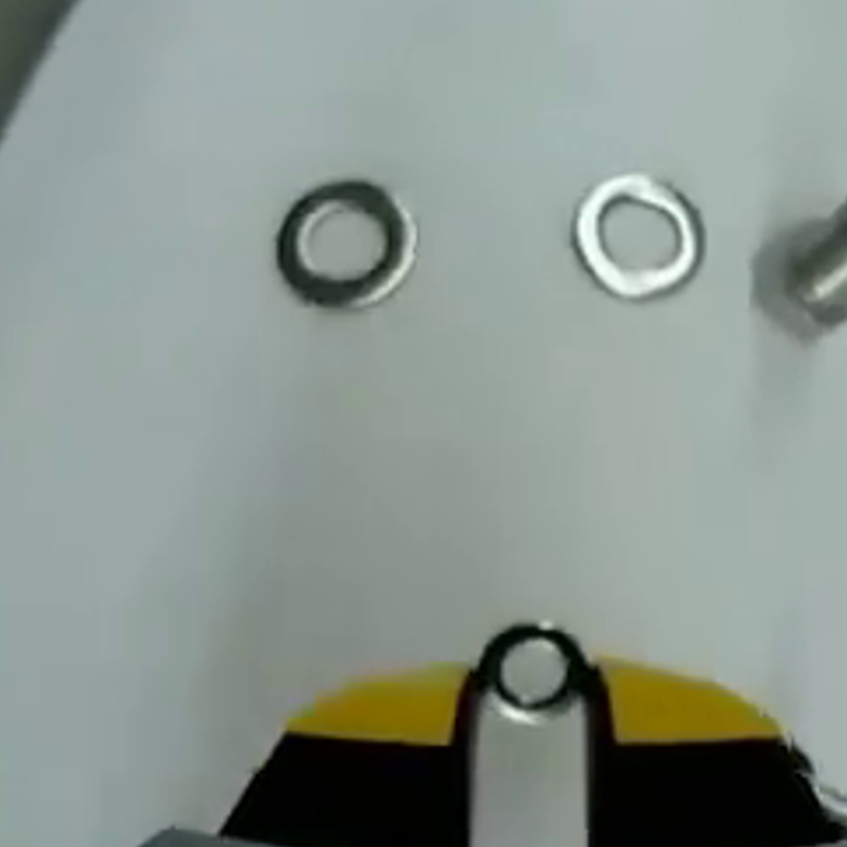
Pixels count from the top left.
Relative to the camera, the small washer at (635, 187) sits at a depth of twenty centimetres.
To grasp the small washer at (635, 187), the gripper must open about three centimetres.
